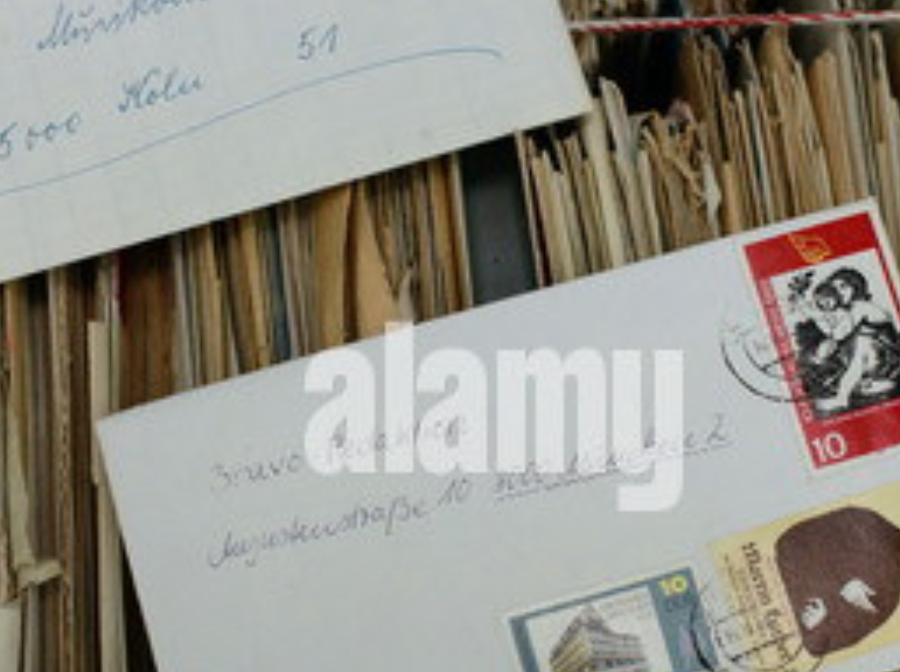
Where along the depth axis is the white envelope at (548, 547), counting from the camera?

approx. 373 mm

Where along the depth axis is the postage stamp at (845, 582), counting from the camera?

approx. 373 mm

Find the depth of the red and white postage stamp at (835, 341).

approx. 378 mm

So how far away from us is pixel (166, 68) in this picture?

approx. 387 mm

